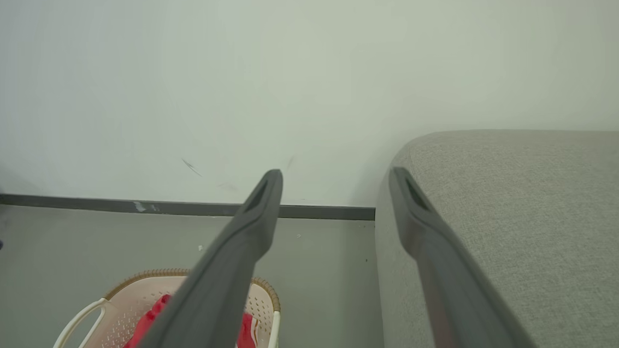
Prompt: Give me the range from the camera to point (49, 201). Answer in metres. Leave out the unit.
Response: 0.847

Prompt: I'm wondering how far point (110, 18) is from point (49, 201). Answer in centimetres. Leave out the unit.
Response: 67.6

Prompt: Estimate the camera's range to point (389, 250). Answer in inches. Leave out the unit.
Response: 14.4

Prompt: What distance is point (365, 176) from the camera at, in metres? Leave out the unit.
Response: 0.644

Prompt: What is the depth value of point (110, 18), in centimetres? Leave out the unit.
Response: 49.3

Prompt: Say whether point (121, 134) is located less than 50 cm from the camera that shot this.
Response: No.

